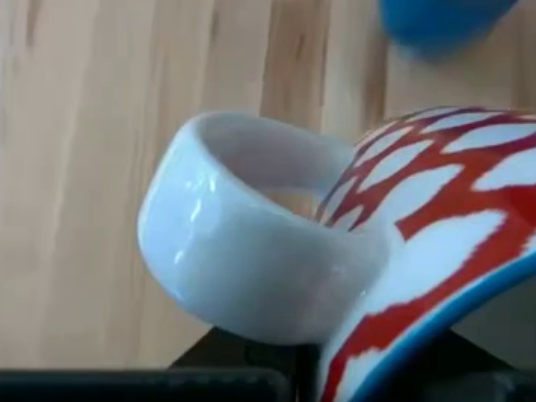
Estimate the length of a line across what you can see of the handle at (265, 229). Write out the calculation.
True size ≈ 3.9 cm
Endpoints: (150, 190), (379, 269)
Size in the image = √((379 − 150)² + (269 − 190)²) = 242 px
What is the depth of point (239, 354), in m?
0.062
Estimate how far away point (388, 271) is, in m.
0.071
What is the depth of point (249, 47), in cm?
36.0
